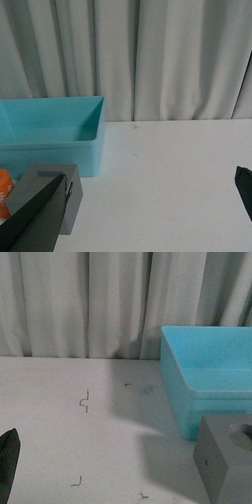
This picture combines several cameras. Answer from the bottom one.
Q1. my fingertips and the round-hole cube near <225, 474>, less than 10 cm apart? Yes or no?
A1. No.

